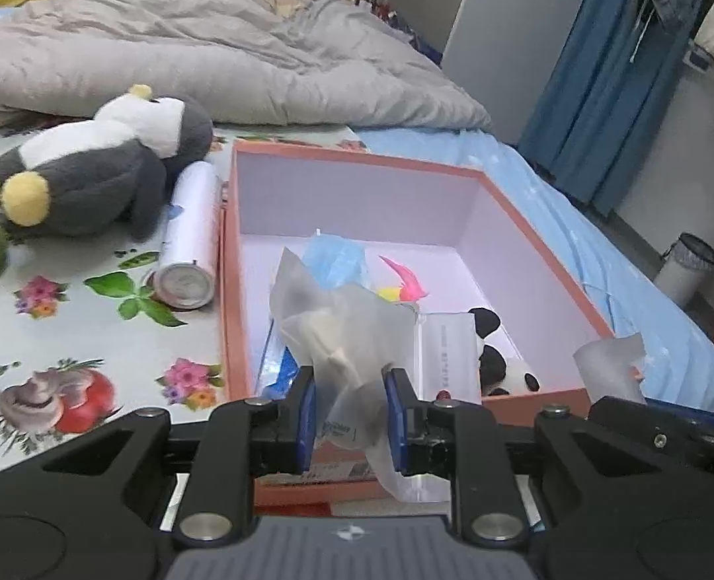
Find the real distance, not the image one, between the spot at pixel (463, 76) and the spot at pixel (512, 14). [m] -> That's roughly 0.385 m.
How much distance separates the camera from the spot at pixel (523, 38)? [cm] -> About 206.7 cm from the camera.
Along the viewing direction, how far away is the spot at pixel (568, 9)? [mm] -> Estimated at 2038 mm.
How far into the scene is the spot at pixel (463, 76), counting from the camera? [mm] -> Approximately 2102 mm.
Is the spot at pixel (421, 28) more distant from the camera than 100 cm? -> Yes
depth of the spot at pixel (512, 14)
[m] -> Maybe 1.939 m.
